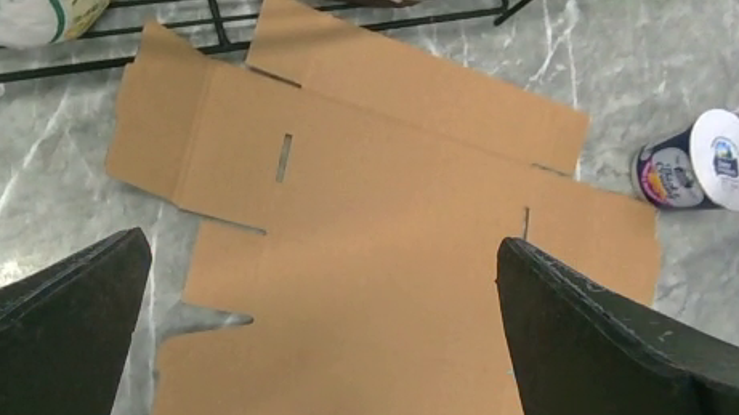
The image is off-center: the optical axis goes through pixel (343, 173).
### Tell me where the yogurt cup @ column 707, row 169 is, measured from the fingertips: x, y, z in inches, camera axes x right, y down, z forward.
10.0, -0.8, 10.8

